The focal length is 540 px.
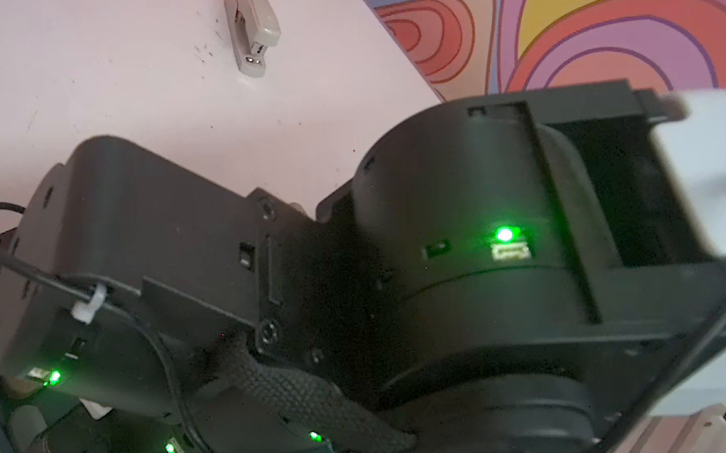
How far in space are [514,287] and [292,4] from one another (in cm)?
64.5

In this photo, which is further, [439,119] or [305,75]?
[305,75]

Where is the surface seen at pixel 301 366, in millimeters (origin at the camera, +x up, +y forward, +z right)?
(-32, 130, -15)

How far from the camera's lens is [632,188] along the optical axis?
0.498 feet

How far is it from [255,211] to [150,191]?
3.0 centimetres

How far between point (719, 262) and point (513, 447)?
0.054m

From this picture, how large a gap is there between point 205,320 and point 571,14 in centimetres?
71.0

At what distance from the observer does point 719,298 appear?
13.2cm

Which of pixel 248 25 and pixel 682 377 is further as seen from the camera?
pixel 248 25

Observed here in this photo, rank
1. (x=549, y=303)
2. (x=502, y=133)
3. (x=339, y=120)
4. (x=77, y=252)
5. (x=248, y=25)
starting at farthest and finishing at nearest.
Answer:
(x=339, y=120) > (x=248, y=25) > (x=502, y=133) > (x=549, y=303) > (x=77, y=252)

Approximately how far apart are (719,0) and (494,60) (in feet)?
0.700

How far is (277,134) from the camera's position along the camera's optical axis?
0.555 metres

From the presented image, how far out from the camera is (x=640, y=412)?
0.136 m

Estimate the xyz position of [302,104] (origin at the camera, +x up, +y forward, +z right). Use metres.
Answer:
(0.118, 0.604, -0.070)

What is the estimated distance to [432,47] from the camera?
33.38 inches

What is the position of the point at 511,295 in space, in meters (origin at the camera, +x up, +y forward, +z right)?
(-0.015, 0.129, 0.029)

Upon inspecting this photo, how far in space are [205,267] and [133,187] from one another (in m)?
0.025

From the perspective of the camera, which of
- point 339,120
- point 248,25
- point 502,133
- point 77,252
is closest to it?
point 77,252

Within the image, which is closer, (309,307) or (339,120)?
(309,307)

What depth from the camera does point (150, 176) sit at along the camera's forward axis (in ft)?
0.417

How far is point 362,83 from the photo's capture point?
0.693 metres

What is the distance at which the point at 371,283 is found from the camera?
148 millimetres

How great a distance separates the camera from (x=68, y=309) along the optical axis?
0.111 meters
